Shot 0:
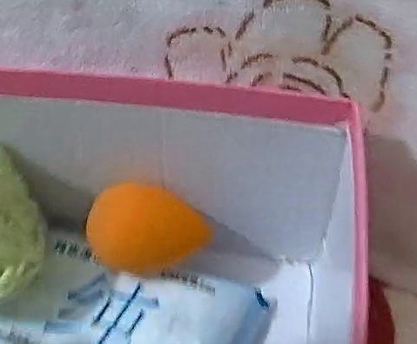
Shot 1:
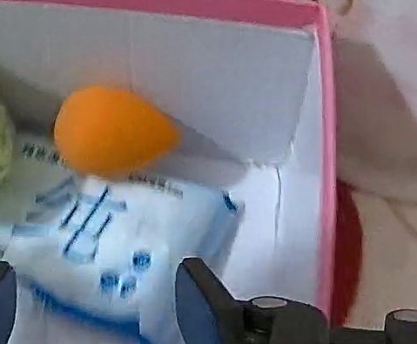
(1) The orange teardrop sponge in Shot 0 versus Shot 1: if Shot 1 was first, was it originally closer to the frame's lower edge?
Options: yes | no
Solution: no
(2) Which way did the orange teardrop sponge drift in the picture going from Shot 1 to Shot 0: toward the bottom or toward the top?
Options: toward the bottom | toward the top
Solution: toward the bottom
